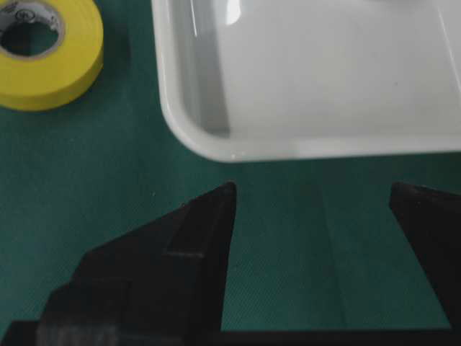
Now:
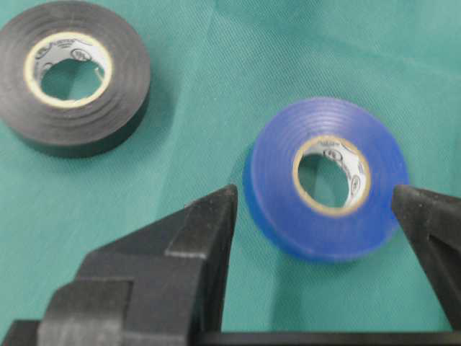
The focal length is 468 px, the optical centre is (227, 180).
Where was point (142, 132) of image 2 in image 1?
out of view
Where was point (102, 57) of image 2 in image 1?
out of view
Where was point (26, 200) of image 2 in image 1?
out of view
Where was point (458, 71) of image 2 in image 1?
out of view
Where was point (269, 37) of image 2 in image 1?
out of view
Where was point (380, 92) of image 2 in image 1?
out of view
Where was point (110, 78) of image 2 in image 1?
out of view
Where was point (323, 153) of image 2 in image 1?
out of view
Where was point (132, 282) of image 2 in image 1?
on the gripper
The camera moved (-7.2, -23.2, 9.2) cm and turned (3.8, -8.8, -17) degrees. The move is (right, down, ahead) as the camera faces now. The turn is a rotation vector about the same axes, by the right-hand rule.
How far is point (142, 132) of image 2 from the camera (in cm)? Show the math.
Same point in image 1: out of view, so can't triangulate
Estimated depth ≈ 21.8 cm
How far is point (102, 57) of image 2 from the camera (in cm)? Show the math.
Same point in image 1: out of view, so can't triangulate
Estimated depth ≈ 20.8 cm
